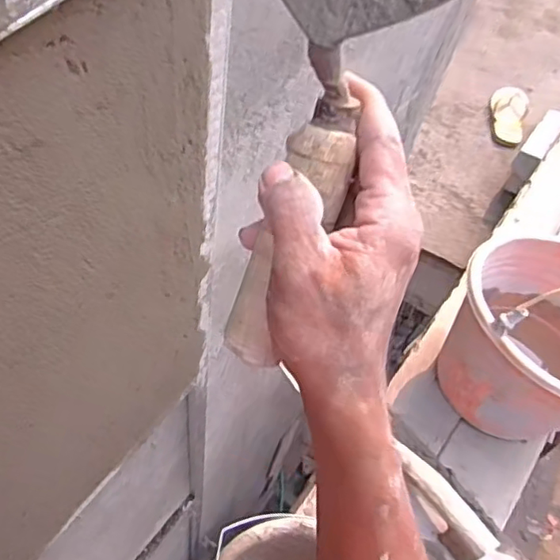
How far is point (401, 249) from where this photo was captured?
0.852 feet

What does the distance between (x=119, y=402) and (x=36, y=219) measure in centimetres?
40.4

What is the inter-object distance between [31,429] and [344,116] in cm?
48.1

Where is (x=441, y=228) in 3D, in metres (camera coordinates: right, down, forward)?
(0.407, -0.124, 1.647)

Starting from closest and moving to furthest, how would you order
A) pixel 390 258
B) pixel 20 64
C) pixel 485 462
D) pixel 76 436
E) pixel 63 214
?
pixel 390 258 < pixel 20 64 < pixel 63 214 < pixel 76 436 < pixel 485 462

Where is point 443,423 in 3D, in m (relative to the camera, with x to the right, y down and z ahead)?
(0.239, 0.223, 0.916)

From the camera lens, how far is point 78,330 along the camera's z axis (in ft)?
1.817

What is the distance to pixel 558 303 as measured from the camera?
3.197ft

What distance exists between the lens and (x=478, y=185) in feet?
5.788

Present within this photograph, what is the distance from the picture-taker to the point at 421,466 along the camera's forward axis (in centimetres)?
78.2

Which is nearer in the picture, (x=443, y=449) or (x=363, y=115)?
(x=363, y=115)

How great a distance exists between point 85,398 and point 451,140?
1.445 m

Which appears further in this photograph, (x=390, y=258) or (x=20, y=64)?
(x=20, y=64)

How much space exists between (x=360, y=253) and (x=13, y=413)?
424 millimetres

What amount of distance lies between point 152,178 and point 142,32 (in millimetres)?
137

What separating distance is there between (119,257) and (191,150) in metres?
0.122

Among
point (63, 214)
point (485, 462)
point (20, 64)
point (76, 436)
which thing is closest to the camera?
point (20, 64)

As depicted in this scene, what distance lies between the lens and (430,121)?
1.829 metres

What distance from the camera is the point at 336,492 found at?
0.288m

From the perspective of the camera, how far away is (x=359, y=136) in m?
0.277

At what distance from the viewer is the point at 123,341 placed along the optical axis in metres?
0.676

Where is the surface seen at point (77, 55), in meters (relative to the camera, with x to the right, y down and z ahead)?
(-0.132, -0.142, 0.374)
